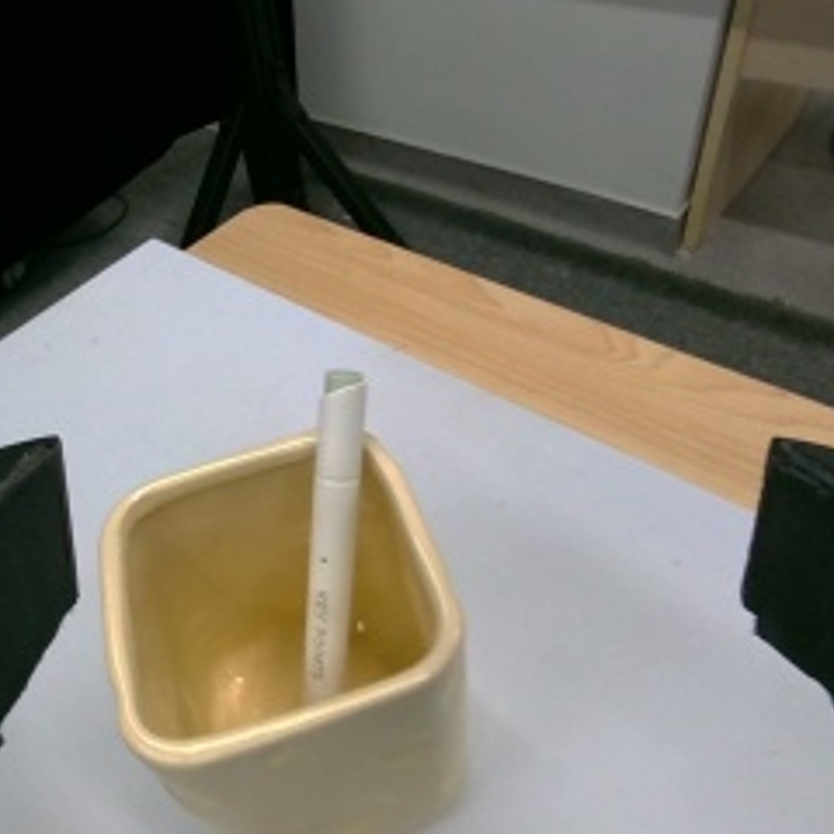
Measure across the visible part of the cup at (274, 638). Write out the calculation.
Actual size ≈ 8.1 cm
Endpoints: (110, 651), (460, 624)
Size in pixels = √((460 - 110)² + (651 - 624)²) = 351 px
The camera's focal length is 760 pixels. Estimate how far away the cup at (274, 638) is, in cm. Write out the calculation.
Distance from the camera = focal length × actual size / size in pixels = 760 × 8.1 / 351 = 17.5 cm
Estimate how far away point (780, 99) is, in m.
1.433
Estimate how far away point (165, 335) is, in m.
0.433
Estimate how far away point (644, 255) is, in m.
1.416
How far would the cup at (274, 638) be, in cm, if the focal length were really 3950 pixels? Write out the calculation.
Distance from the camera = focal length × actual size / size in pixels = 3950 × 8.1 / 351 = 91.2 cm
